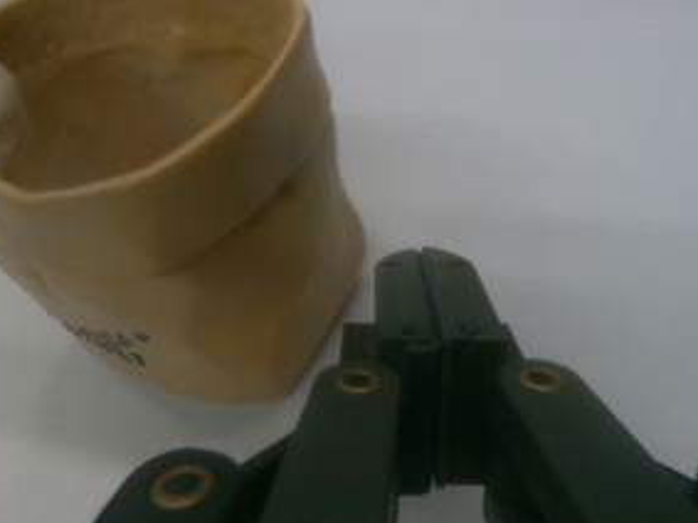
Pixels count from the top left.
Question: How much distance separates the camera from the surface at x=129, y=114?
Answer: 5.0 in.

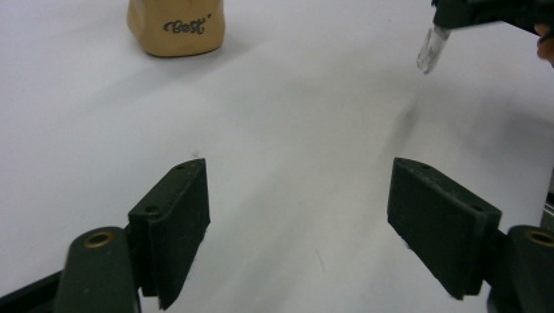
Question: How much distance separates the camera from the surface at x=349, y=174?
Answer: 8.4 in.

